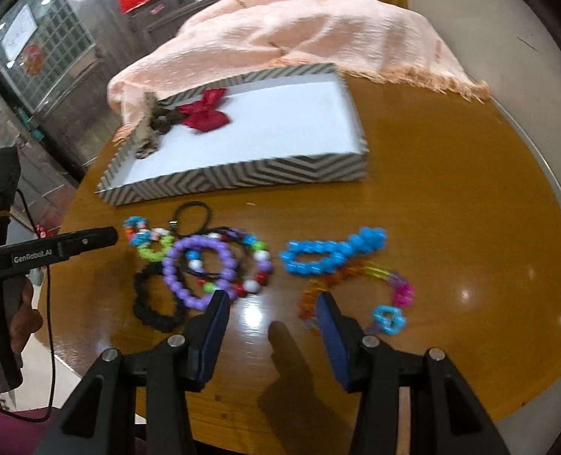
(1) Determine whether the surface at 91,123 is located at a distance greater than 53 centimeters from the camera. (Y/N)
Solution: Y
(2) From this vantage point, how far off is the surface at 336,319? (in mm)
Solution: approximately 90 millimeters
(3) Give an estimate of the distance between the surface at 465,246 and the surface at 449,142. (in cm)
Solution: approximately 14 centimeters
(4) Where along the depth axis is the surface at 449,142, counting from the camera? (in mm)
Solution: approximately 210 millimeters
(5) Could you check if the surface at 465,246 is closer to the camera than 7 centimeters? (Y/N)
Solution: N
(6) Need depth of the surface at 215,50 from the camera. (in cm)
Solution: approximately 34 centimeters
